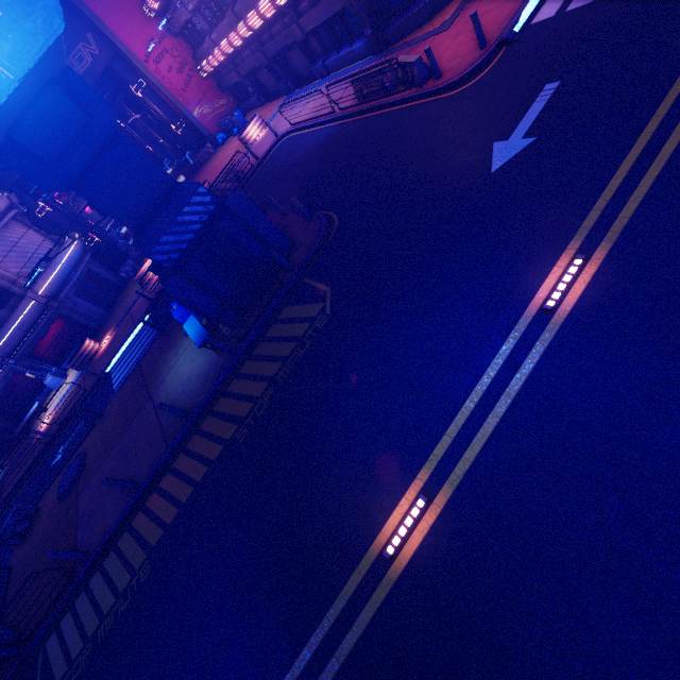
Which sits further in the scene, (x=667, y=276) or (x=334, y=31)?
(x=334, y=31)

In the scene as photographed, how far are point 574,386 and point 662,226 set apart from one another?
3087 millimetres

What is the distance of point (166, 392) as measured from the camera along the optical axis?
13586 millimetres

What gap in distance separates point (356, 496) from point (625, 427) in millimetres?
4498

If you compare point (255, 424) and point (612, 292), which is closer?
point (612, 292)

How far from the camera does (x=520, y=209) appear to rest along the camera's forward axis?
24.6ft

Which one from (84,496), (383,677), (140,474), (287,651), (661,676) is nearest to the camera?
(661,676)

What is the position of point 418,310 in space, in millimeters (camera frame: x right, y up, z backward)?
(1819, 680, -7918)

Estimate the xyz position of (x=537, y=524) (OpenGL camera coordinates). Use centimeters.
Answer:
(276, -258, -476)

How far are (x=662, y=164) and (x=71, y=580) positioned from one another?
19004 mm

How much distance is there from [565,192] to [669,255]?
2.45 metres

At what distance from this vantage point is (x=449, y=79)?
11.7 meters

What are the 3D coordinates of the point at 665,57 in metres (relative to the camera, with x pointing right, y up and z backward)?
(6.79, 5.88, -7.09)

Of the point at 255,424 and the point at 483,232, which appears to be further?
the point at 255,424

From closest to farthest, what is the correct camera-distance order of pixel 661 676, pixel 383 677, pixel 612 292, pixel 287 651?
pixel 661 676 → pixel 383 677 → pixel 612 292 → pixel 287 651

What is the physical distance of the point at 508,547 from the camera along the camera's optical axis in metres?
4.83

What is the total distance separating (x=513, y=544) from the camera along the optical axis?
4.81 m

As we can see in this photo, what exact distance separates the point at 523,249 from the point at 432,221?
2.77 meters

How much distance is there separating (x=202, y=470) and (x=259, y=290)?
5.88 m

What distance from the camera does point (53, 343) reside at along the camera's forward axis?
25.1 meters

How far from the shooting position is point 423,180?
402 inches

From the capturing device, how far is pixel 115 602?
9.58 m

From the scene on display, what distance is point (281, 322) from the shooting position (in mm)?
11258
